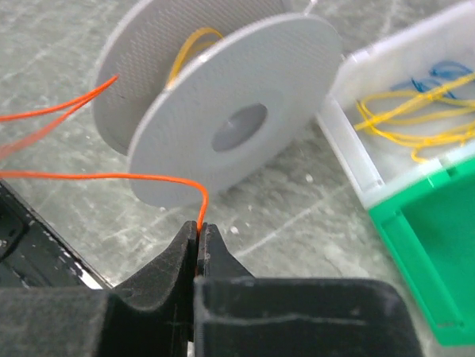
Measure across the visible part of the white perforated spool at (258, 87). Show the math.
Real size ≈ 16.3 cm
Edge pixels: (151, 173), (333, 29)
Size in pixels = √((333 - 151)² + (173 - 29)²) = 232 px
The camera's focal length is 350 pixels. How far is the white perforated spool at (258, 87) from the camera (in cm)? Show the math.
Depth = focal length × real size / size in pixels = 350 × 16.3 / 232 = 24.6 cm
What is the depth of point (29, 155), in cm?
47.3
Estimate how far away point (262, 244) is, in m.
0.355
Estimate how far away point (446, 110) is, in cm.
33.5
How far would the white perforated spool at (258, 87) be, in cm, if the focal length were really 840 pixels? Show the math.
Depth = focal length × real size / size in pixels = 840 × 16.3 / 232 = 59.0 cm
